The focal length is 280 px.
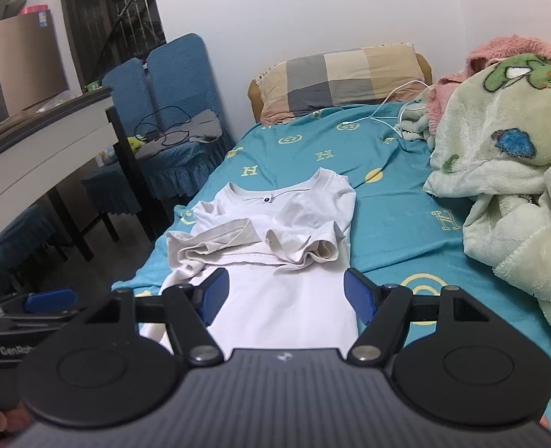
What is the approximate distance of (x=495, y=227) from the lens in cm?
23.7

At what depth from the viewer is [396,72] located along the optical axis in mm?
885

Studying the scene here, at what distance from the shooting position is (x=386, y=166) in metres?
0.542

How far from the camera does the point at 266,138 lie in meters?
0.847

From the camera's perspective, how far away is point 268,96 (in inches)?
42.20

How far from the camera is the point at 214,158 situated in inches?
46.79

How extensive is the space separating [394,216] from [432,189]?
0.102 meters

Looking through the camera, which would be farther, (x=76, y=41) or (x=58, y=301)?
(x=76, y=41)

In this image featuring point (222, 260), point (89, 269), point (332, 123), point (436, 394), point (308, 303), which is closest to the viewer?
point (436, 394)

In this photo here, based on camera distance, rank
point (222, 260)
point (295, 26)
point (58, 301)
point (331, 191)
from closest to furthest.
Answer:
point (58, 301), point (222, 260), point (331, 191), point (295, 26)

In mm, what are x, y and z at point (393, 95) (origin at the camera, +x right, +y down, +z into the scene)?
(437, -475, 883)

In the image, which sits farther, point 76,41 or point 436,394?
point 76,41

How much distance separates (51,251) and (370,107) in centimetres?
208.6

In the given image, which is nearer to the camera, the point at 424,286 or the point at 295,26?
the point at 424,286

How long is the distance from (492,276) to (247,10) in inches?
54.47

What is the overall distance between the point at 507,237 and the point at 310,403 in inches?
11.80

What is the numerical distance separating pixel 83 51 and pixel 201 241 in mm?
2061

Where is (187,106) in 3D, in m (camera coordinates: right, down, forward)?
(-0.469, -0.609, 1.310)

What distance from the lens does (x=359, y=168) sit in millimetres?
553

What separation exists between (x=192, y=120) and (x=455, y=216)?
4.185ft

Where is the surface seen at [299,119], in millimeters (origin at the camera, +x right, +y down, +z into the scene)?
(80, -357, 902)

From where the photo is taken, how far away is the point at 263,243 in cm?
35.7

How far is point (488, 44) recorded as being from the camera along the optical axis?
349 mm
